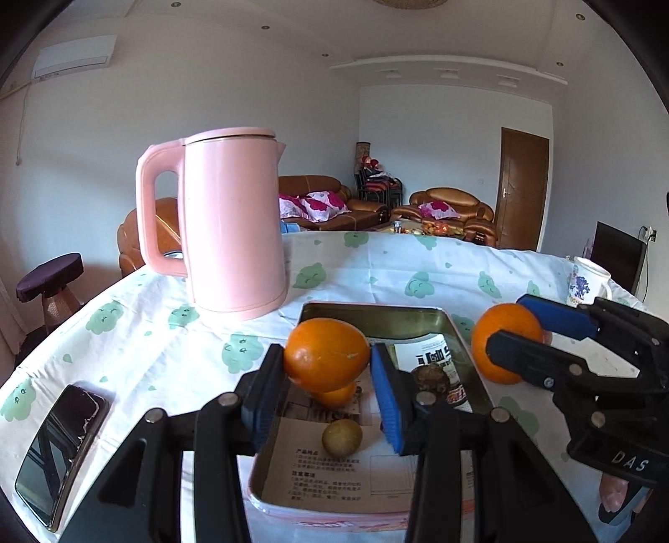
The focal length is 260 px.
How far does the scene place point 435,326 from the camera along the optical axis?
0.25 metres

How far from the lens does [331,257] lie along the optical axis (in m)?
0.42

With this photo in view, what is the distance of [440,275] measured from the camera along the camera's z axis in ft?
1.35

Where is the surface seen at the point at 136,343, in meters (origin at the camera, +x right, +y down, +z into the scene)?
(-0.228, 0.069, 0.237)

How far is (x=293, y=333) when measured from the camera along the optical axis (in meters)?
0.11

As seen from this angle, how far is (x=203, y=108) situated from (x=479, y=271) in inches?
107.67

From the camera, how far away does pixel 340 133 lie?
3.76 meters

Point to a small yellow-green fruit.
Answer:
(341, 437)

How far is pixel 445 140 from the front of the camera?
11.258 feet

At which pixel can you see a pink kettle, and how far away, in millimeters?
(234,226), 268 millimeters

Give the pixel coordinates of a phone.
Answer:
[62,447]

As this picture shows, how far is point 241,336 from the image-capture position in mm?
271

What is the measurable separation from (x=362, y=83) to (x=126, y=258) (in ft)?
15.37

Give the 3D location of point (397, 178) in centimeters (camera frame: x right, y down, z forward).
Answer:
(122.1, -187.6, 409.9)

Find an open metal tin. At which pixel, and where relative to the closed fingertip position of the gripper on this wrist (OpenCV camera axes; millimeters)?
[376,311], offset (51, -8, 128)

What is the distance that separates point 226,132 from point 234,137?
11 mm

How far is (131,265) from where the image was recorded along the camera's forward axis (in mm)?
1476

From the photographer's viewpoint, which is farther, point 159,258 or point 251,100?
point 251,100

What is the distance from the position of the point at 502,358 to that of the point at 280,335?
230 millimetres

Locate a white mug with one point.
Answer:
(588, 280)

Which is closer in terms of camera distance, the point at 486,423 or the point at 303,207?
the point at 486,423

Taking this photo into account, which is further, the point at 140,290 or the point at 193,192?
the point at 140,290
